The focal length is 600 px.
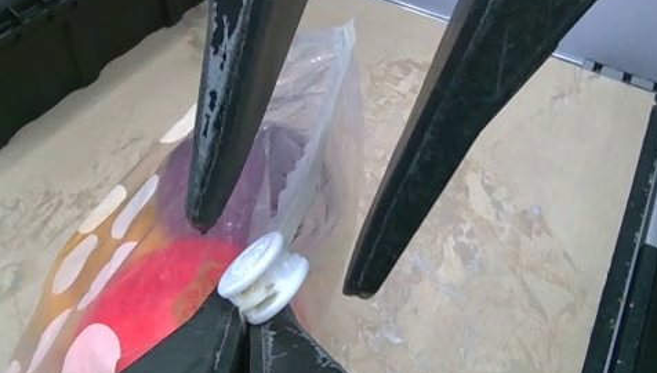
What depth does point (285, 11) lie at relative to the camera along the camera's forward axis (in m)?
0.106

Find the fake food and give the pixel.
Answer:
[167, 272]

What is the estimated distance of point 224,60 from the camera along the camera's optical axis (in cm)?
9.9

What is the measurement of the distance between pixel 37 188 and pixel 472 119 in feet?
1.419

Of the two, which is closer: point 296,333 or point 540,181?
point 296,333

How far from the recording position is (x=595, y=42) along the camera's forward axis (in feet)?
2.151

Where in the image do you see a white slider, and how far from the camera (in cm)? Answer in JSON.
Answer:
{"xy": [262, 279], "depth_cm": 11.2}

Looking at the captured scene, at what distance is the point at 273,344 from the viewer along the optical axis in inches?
3.73

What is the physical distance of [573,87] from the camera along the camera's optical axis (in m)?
0.588

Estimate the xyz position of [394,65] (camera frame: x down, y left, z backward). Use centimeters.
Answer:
(-11.8, -6.3, -58.7)

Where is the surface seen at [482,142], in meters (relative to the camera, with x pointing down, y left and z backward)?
(-0.037, -0.131, -0.525)

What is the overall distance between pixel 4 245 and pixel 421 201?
0.399m

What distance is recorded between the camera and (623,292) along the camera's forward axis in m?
0.432

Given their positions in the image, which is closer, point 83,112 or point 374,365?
point 374,365

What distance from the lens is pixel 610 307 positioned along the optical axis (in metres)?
0.424

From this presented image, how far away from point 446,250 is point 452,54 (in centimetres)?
36.5

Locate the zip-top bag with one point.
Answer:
[104,250]

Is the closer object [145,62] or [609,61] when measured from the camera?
[145,62]

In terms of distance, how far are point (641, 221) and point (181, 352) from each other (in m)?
0.468

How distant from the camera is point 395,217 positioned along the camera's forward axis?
0.341 feet
